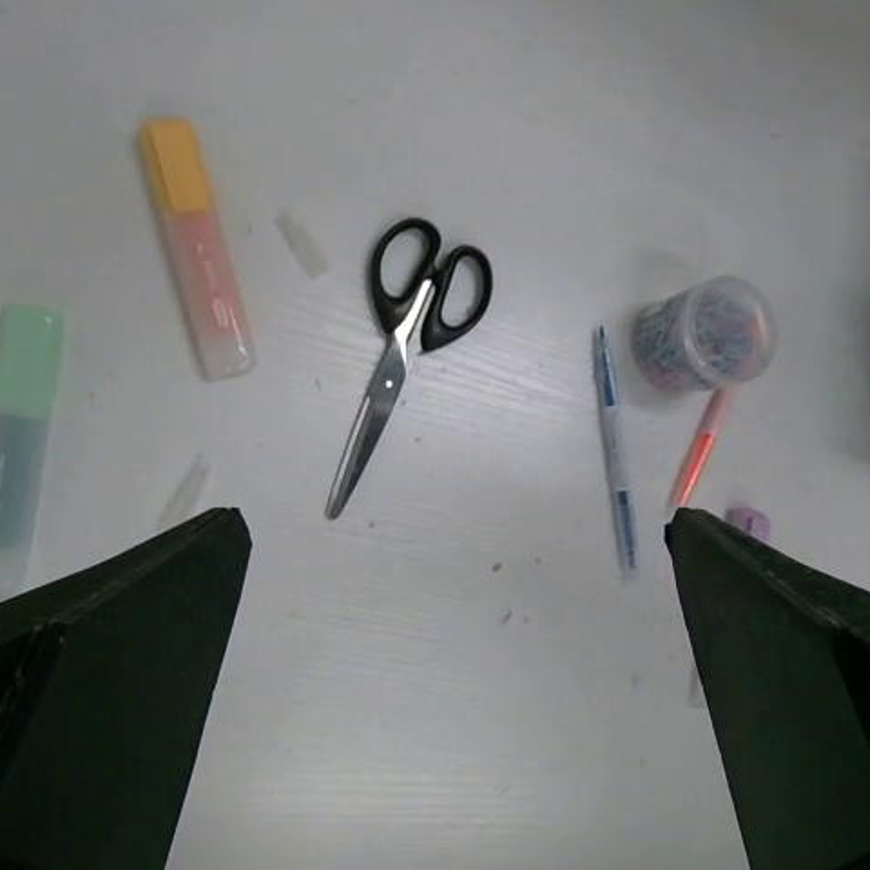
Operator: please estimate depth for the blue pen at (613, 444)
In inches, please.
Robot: 16
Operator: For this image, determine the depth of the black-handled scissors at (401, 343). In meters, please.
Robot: 0.36
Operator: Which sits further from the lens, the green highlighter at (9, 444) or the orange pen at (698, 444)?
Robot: orange pen
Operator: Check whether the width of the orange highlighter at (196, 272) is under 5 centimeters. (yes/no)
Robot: Yes
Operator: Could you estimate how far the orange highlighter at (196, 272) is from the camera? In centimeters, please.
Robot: 32
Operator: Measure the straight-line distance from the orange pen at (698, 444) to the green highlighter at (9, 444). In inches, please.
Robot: 14
